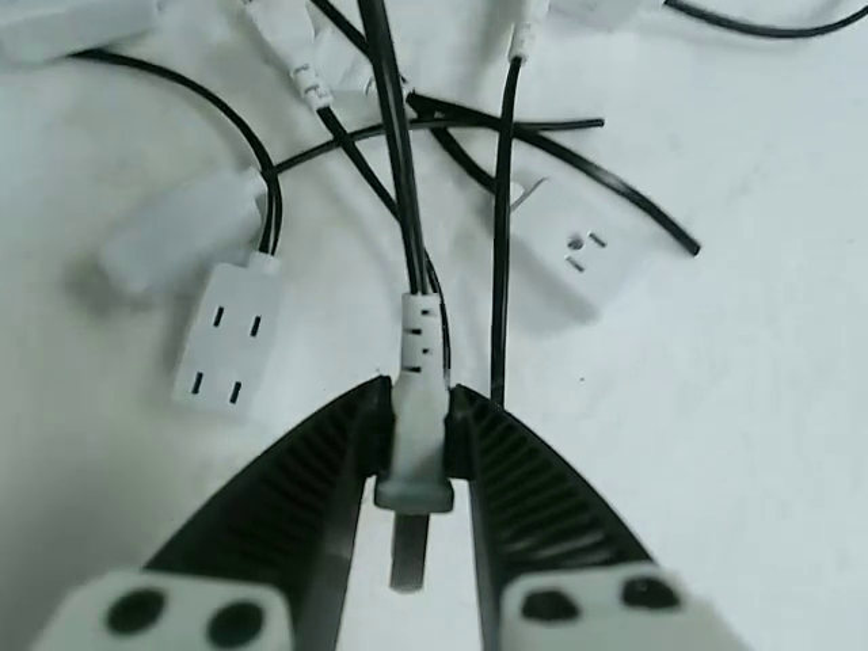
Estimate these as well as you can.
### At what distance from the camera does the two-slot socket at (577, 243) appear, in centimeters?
21.0 cm.

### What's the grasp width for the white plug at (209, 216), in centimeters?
2.4 cm.

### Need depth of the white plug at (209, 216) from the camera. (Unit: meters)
0.192 m.

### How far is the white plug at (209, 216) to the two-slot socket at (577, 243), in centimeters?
12.0 cm.

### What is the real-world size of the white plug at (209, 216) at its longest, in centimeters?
5.5 cm.

